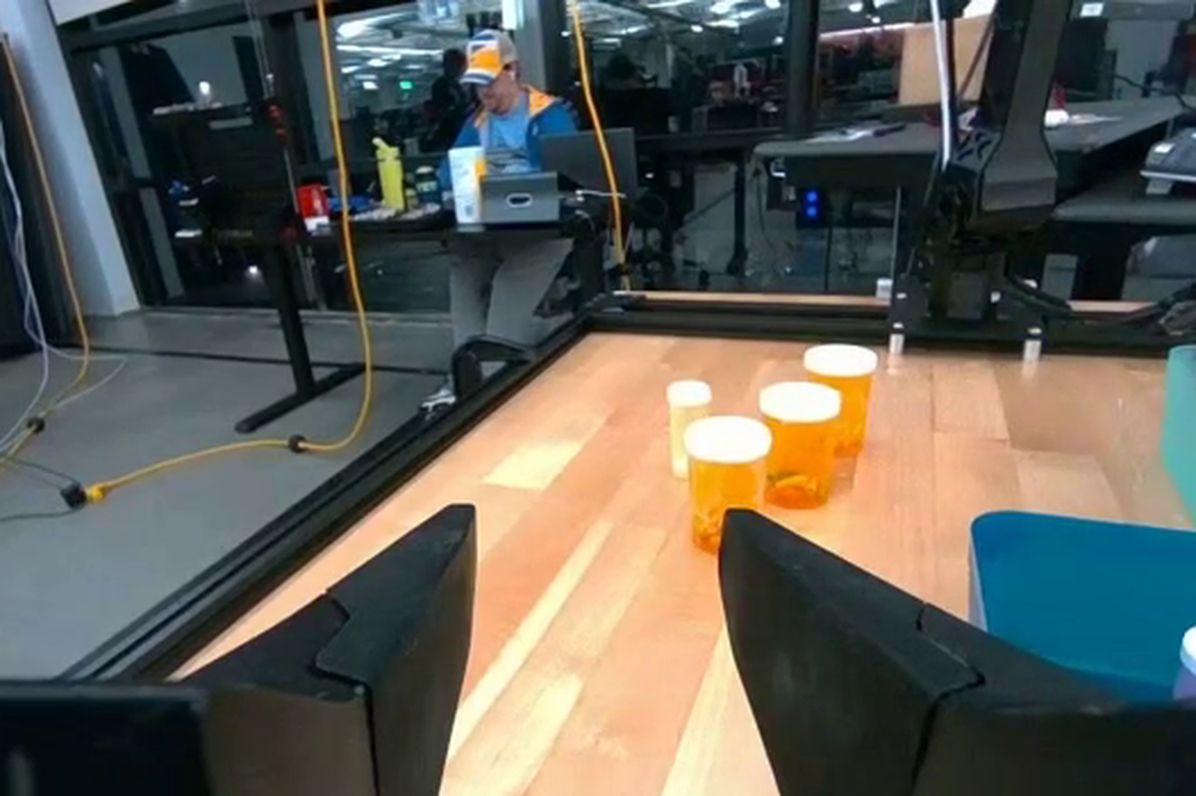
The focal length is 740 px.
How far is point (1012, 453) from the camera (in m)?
0.478
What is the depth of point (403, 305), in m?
4.122
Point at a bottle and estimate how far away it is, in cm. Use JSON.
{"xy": [389, 169], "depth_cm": 239.7}
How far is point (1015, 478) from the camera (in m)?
0.450
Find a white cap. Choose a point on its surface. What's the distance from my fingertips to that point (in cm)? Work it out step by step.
Where the fingertips would meet: at (605, 545), depth ≈ 11.0 cm
White cap: at (799, 401), depth ≈ 42.8 cm
Ahead = object depth - fingertip depth = 42.8 - 11.0 = 31.8 cm
Right of the fingertips ≈ 14.3 cm
Down from the fingertips ≈ -2.8 cm
Total distance = √(ahead² + right² + down²) = √(31.8² + 14.3² + (-2.8)²) = 35.0 cm
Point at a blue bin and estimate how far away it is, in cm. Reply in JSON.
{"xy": [1092, 590], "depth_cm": 29.3}
